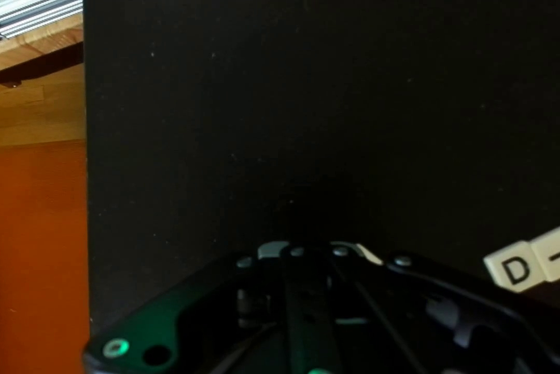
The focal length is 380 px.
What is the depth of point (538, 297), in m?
0.168
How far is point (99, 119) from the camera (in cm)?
18.1
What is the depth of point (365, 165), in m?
0.172
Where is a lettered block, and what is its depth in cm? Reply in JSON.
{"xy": [512, 265], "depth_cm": 16.8}
